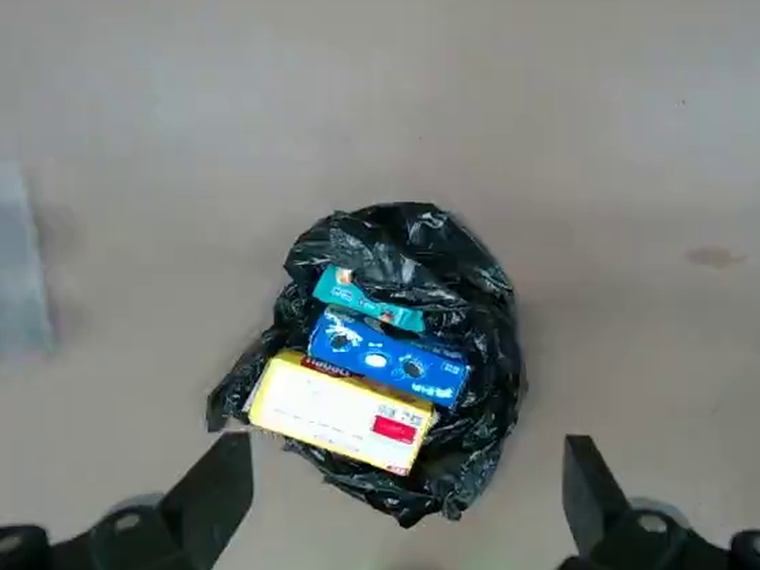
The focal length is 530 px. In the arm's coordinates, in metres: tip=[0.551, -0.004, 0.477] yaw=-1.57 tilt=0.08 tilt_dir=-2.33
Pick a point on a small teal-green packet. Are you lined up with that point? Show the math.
Small teal-green packet: pixel (362, 300)
Where the gripper would land: (415, 251)
Offset right in the picture: about -0.057 m
Offset up in the picture: about -0.053 m
Picture right, in the arm's axes = (cos(yaw), sin(yaw)) = (cos(-1.57), sin(-1.57)) = (0.001, -1.000)
Picture up, in the arm's axes = (-sin(yaw), cos(yaw)) = (1.000, 0.001)
Move = offset right * picture right + offset up * picture up = -0.057 * (0.001, -1.000) + (-0.053) * (1.000, 0.001) = (-0.053, 0.057) m
Target = tip + move = (0.551, -0.004) + (-0.053, 0.057) = (0.498, 0.053) m
Length of the move = sqrt((-0.053)^2 + 0.057^2) = 0.078 m
Lined up (within 0.02 m)? 0.078 >= 0.02, so no
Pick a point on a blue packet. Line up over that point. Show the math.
Blue packet: pixel (389, 359)
Where the gripper would land: (415, 251)
Offset right in the picture: about -0.030 m
Offset up in the picture: about -0.124 m
Picture right, in the arm's axes = (cos(yaw), sin(yaw)) = (cos(-1.57), sin(-1.57)) = (0.001, -1.000)
Picture up, in the arm's axes = (-sin(yaw), cos(yaw)) = (1.000, 0.001)
Move = offset right * picture right + offset up * picture up = -0.030 * (0.001, -1.000) + (-0.124) * (1.000, 0.001) = (-0.124, 0.030) m
Target = tip + move = (0.551, -0.004) + (-0.124, 0.030) = (0.427, 0.026) m
Length of the move = sqrt((-0.124)^2 + 0.030^2) = 0.128 m
Lined up to begin with (within 0.02 m)? 0.128 >= 0.02, so no
